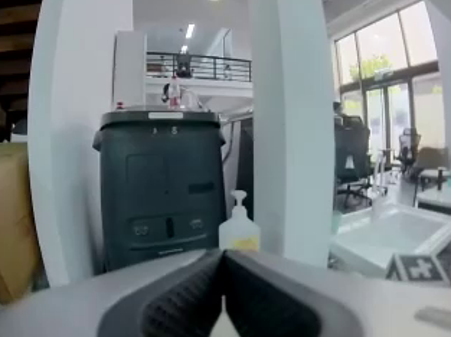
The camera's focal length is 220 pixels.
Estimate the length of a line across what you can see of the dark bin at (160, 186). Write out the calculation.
Physical span ≈ 54.8 cm
Edge pixels: (99, 190), (224, 180)
Apparent span = √((224 − 99)² + (190 − 180)²) = 125 px
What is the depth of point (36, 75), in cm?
64.2
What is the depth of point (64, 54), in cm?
73.1
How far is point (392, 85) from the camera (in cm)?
493.2
